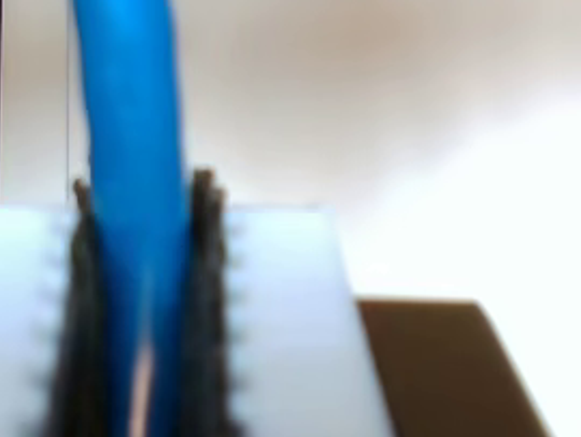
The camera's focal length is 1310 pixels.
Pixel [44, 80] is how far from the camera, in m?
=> 1.78
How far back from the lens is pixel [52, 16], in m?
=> 1.83
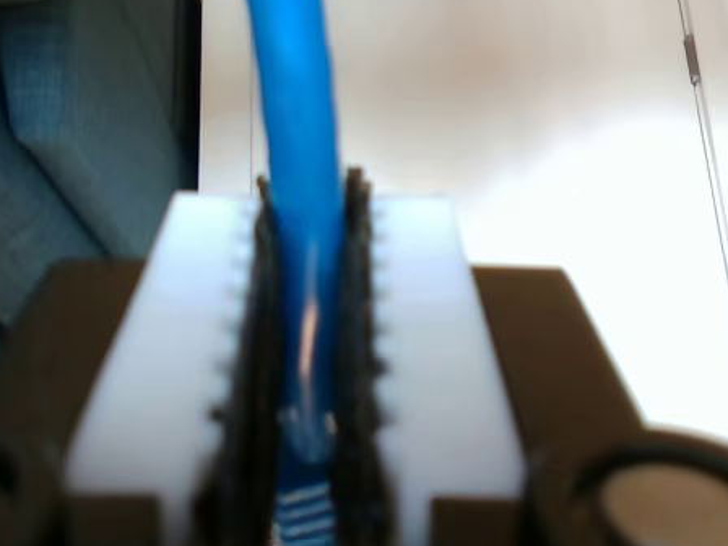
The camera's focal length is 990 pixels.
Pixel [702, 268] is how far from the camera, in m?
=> 1.69
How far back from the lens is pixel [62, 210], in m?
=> 1.20
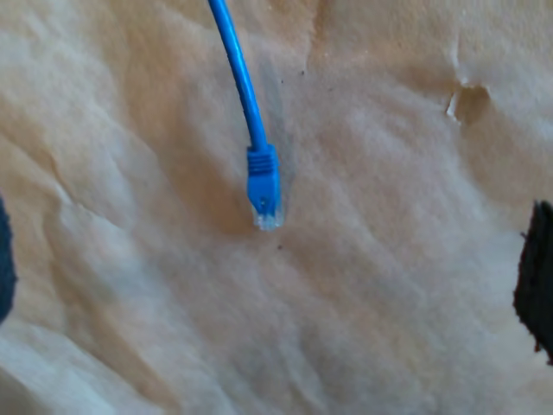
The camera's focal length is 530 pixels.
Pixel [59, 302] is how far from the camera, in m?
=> 0.25
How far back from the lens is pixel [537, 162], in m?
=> 0.21
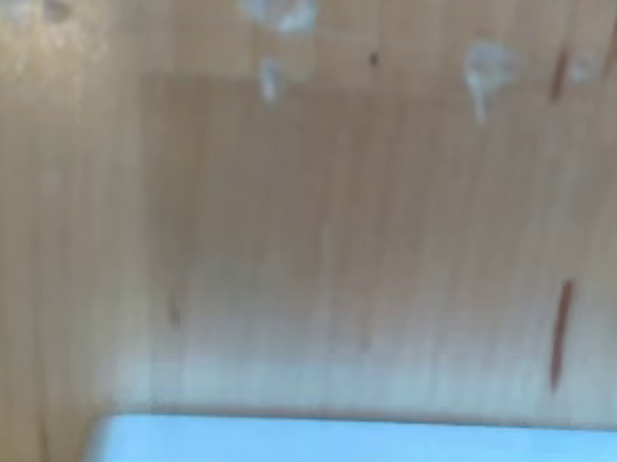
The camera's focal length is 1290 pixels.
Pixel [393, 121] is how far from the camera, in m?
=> 0.12
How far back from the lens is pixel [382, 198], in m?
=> 0.13
